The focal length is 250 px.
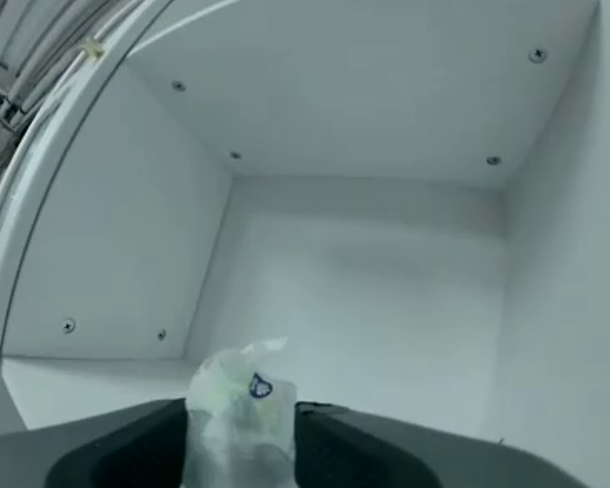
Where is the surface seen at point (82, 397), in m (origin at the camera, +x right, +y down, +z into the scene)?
(-0.152, 0.106, 0.111)

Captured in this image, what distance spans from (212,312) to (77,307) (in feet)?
0.614

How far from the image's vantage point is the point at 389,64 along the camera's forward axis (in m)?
0.193

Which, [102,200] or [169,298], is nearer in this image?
[102,200]

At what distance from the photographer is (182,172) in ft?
0.953

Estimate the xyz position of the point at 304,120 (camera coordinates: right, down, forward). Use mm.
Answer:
(3, -136, 274)

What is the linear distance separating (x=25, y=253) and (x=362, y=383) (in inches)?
13.89

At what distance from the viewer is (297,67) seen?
21.0cm

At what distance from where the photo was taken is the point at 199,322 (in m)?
0.329

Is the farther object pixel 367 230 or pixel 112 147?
pixel 367 230

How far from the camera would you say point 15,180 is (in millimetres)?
202

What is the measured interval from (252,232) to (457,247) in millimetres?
265

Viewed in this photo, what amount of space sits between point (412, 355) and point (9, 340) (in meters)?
0.389

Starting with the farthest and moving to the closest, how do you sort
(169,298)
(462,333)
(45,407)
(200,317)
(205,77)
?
(200,317) > (169,298) > (462,333) > (205,77) > (45,407)

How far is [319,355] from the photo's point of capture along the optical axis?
282 mm

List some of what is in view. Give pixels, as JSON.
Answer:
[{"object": "pack", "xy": [239, 470]}]

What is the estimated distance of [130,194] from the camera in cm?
22.2

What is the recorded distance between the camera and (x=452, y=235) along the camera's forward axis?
11.67 inches
